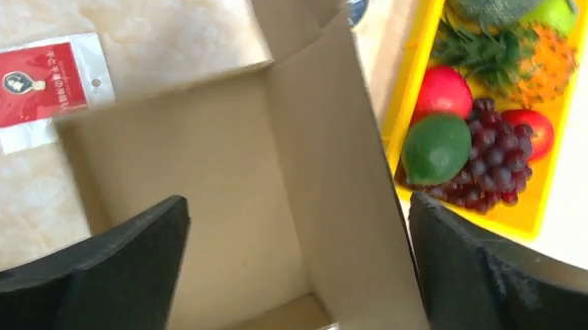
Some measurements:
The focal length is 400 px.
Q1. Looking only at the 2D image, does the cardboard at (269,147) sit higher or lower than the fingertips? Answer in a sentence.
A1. The cardboard at (269,147) is higher in the 2D image.

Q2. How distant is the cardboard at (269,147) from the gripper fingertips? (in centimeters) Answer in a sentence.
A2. The distance separating the cardboard from the fingertips is 27.5 cm.

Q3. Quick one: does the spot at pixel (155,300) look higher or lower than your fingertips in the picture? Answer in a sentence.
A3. The spot at pixel (155,300) is lower in the picture.

